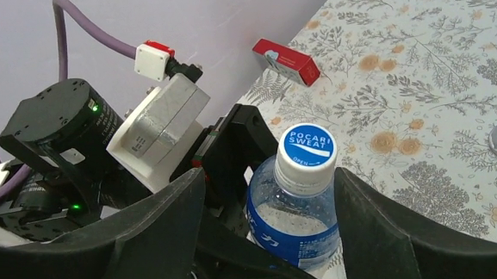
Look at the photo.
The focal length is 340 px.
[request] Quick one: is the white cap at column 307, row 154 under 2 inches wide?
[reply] yes
